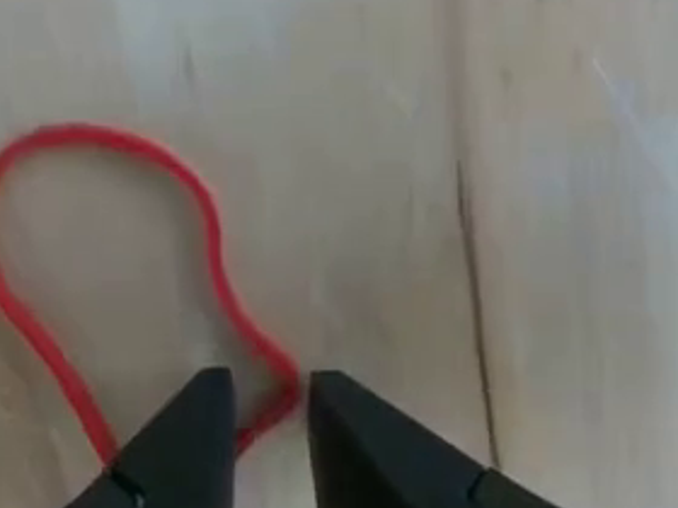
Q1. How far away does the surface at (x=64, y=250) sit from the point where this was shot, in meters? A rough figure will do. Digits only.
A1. 0.10

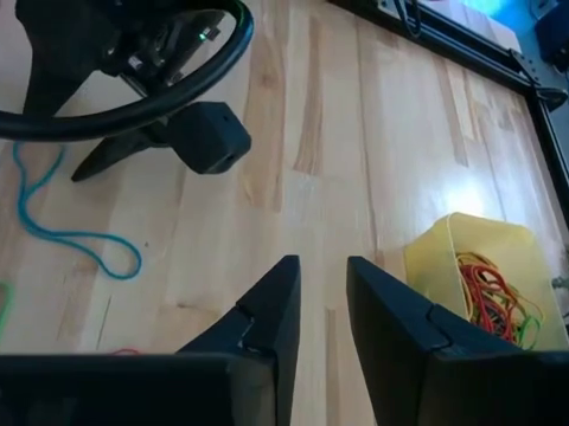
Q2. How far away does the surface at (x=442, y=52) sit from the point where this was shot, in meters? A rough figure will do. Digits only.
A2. 0.58

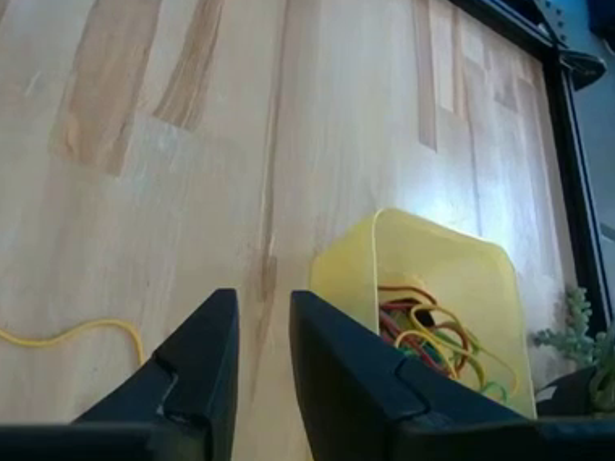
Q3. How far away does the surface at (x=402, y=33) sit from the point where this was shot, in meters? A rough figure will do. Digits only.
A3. 0.51

